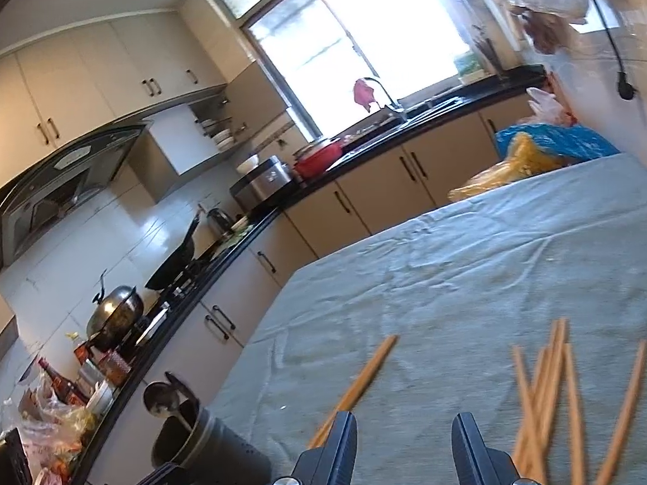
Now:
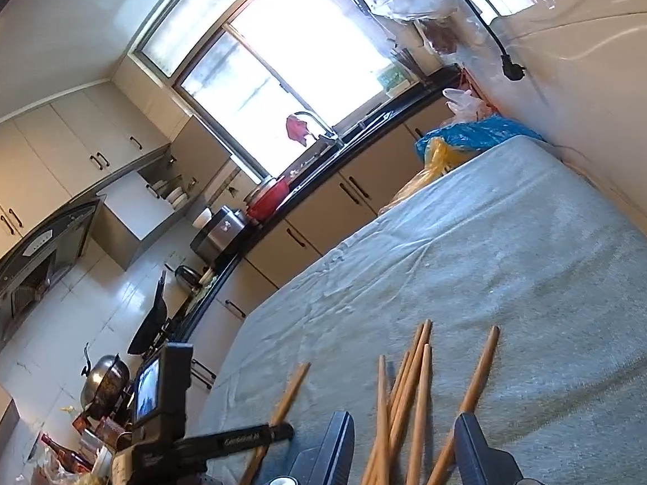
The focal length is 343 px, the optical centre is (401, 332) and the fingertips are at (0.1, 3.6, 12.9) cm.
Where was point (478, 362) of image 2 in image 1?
[632, 372]
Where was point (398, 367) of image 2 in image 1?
[534, 361]
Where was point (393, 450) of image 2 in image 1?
[543, 452]
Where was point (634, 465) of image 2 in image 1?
out of view
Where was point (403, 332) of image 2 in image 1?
[533, 325]
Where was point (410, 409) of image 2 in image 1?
[558, 409]
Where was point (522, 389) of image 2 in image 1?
out of view
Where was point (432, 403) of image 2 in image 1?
[583, 407]
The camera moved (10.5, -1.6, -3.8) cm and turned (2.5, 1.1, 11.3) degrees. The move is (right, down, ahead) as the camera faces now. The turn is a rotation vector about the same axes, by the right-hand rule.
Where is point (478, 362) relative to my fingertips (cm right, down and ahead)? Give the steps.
Same point in image 1: (632, 372)
Lens distortion: too large to triangulate
Estimated depth: about 24.2 cm
Right of the camera = (x - centre x) * depth / focal length = (478 - 401) * 24.2 / 343 = 5.4 cm
Down from the camera = (y - centre y) * depth / focal length = (362 - 332) * 24.2 / 343 = 2.1 cm
From the fingertips = (right, down, depth) - fingertips = (5.4, 2.1, 24.2) - (0.1, 3.6, 12.9) = (5.3, -1.5, 11.3) cm
Is that point where the fingertips would close? no
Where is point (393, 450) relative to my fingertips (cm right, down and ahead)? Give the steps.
Same point in image 1: (543, 452)
Lens distortion: too large to triangulate
Estimated depth: about 22.8 cm
Right of the camera: about -0.6 cm
Down from the camera: about 8.2 cm
From the fingertips = (right, down, depth) - fingertips = (-0.6, 8.2, 22.8) - (0.1, 3.6, 12.9) = (-0.7, 4.6, 9.9) cm
Is that point where the fingertips would close? no
